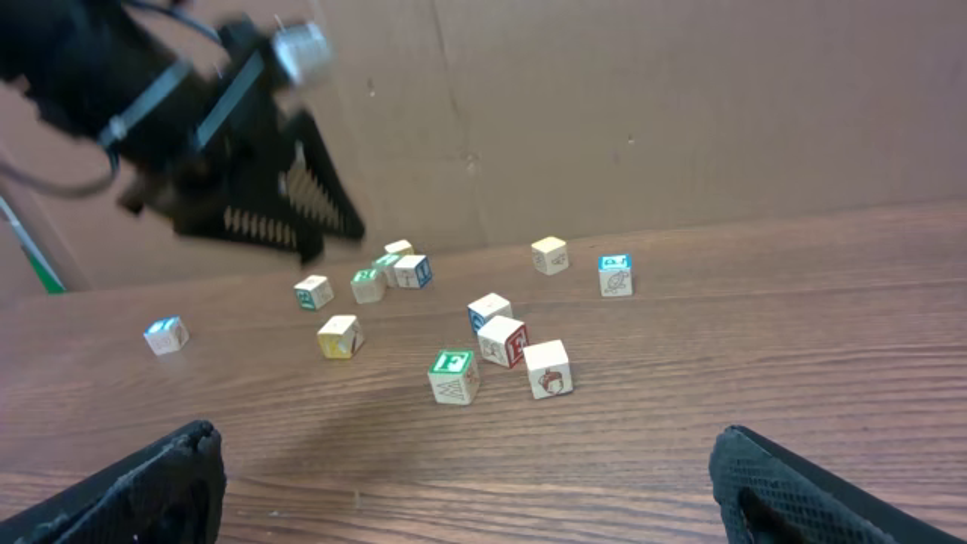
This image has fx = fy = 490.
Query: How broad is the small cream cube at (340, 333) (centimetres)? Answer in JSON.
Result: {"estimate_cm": 4.0}
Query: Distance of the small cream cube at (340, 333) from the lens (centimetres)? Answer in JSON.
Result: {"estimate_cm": 47.1}
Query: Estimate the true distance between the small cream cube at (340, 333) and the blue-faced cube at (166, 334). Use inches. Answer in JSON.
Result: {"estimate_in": 9.7}
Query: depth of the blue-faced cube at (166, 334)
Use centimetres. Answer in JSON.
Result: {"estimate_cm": 56.3}
